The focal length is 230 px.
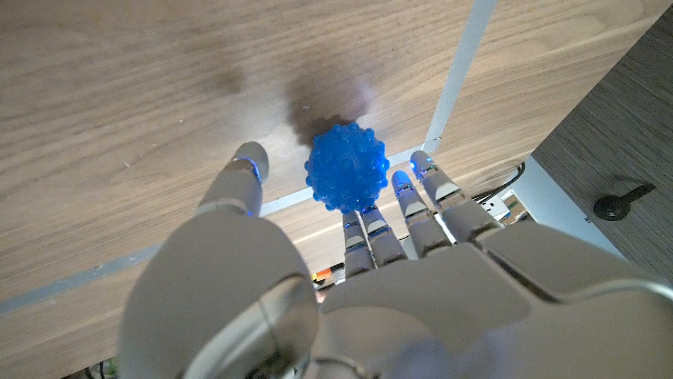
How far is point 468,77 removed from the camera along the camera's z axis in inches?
6.56

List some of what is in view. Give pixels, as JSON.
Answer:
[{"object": "spiky blue ball", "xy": [347, 166]}]
